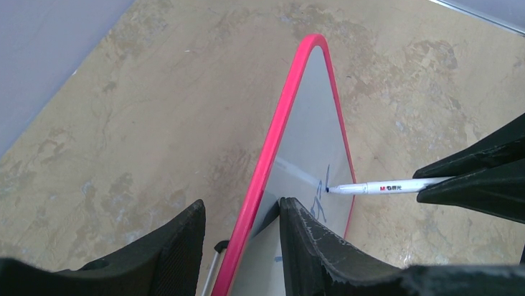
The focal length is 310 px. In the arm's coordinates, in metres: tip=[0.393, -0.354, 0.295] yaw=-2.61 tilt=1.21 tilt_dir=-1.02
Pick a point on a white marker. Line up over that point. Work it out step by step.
White marker: at (399, 186)
Where the gripper would land: (247, 203)
Error right in the picture ≈ 0.104 m
Error up in the picture ≈ 0.027 m
Picture right, in the arm's axes = (cos(yaw), sin(yaw)) = (cos(-2.61), sin(-2.61)) = (-0.862, -0.507)
Picture up, in the arm's axes = (-sin(yaw), cos(yaw)) = (0.507, -0.862)
Move = error right · picture right + error up · picture up = 0.104 · (-0.862, -0.507) + 0.027 · (0.507, -0.862) = (-0.076, -0.076) m
Goal = tip + move = (0.393, -0.354) + (-0.076, -0.076) = (0.317, -0.430) m
Distance to move = √((-0.076)² + (-0.076)²) = 0.107 m
Lined up before the move (within 0.02 m)? 0.107 ≥ 0.02, so no
